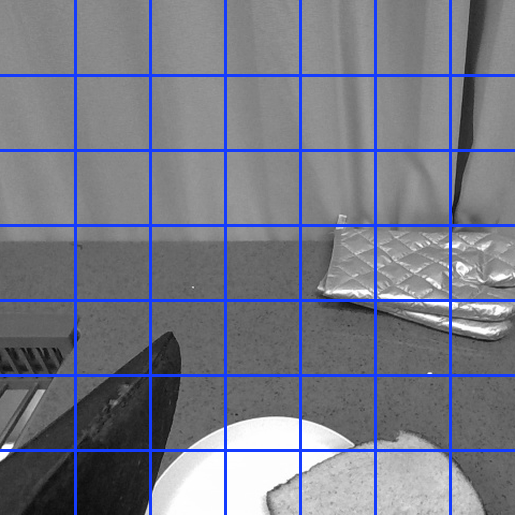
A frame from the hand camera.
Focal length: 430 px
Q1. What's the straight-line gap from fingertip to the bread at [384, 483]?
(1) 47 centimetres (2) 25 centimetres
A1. 2

